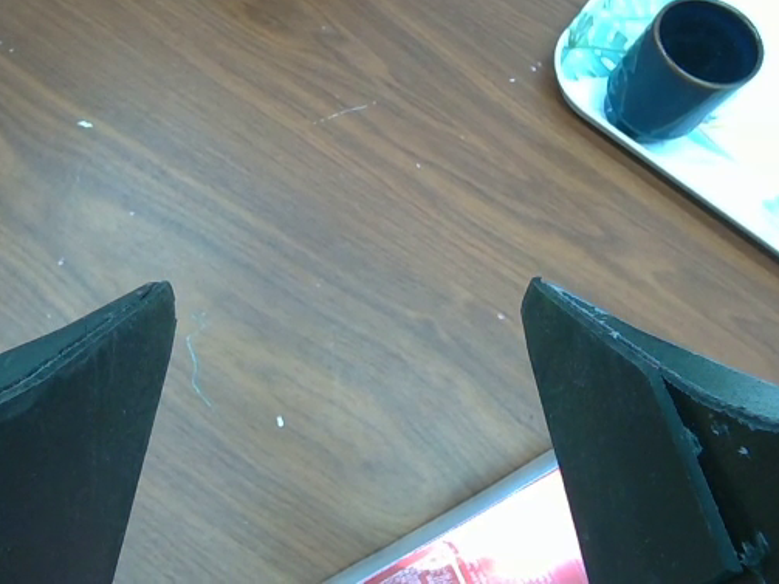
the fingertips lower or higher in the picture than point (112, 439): Higher.
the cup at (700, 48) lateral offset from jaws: 21 centimeters right.
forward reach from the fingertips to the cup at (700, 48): 24 centimeters.
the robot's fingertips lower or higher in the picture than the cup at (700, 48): Lower.
